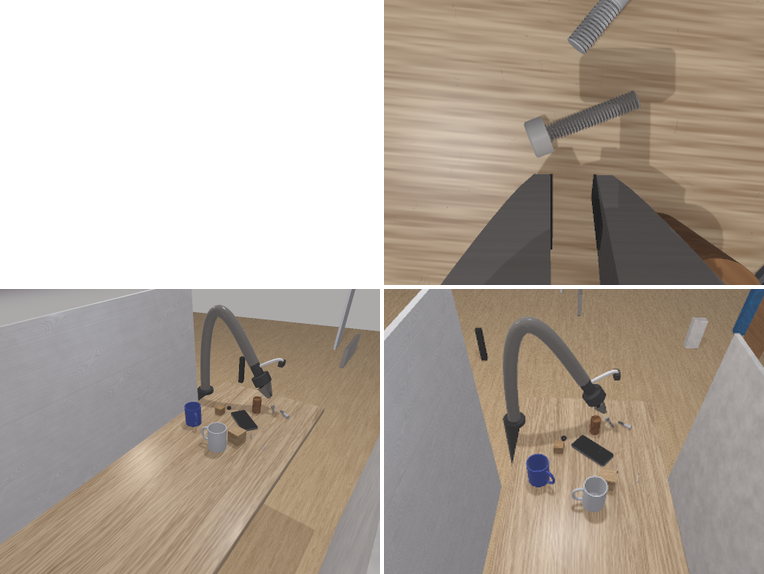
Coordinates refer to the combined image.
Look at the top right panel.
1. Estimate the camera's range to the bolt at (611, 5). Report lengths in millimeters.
The bolt at (611, 5) sits about 201 mm away.
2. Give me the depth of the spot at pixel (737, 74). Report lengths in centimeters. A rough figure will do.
Its depth is about 22 cm.
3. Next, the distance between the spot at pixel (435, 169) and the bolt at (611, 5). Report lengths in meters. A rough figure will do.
About 0.12 m.
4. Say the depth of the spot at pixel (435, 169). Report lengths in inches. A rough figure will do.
Roughly 8 in from the viewpoint.
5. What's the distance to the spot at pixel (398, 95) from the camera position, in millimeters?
Roughly 206 mm from the viewpoint.
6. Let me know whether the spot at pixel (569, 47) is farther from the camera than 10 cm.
Yes
